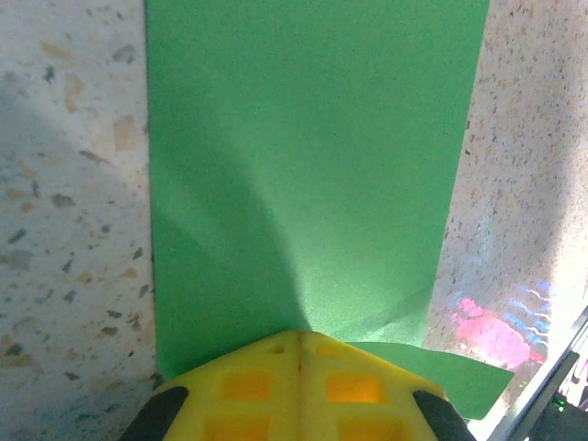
Prompt: Find the distance between the spot at pixel (273, 309) and the camera. Report lengths in centimetres. Round it. Spell it out.
Response: Nine centimetres

Prompt: Is the spot at pixel (186, 37) further away from the camera than the spot at pixel (447, 363)?
Response: No

Prompt: What's farther from the viewpoint: the spot at pixel (445, 346) or the spot at pixel (557, 258)?
Response: The spot at pixel (557, 258)

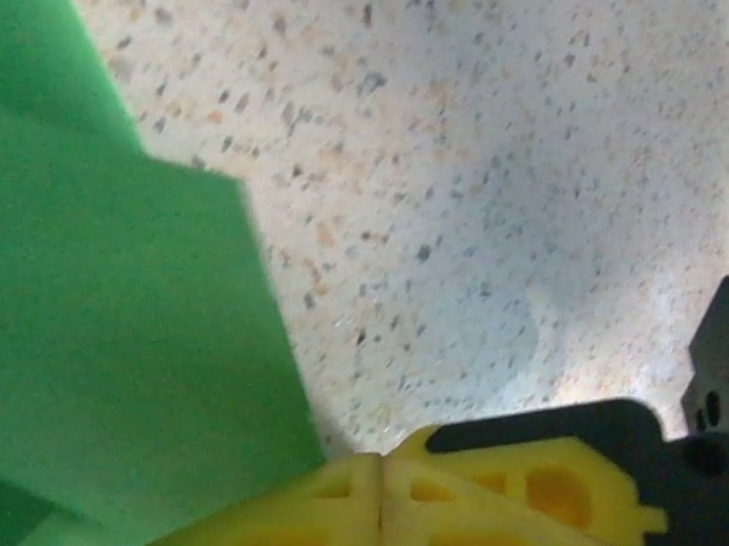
Prompt: Find the distance between the spot at pixel (604, 240) and the camera. Report lengths in centimetres. Round it. Spell it out.
Response: Nineteen centimetres

Prompt: Is the spot at pixel (447, 23) further away from the camera than the spot at pixel (197, 266)?
Response: Yes

Prompt: What's farther from the viewpoint: the spot at pixel (412, 105) or the spot at pixel (695, 257)?
Response: The spot at pixel (695, 257)

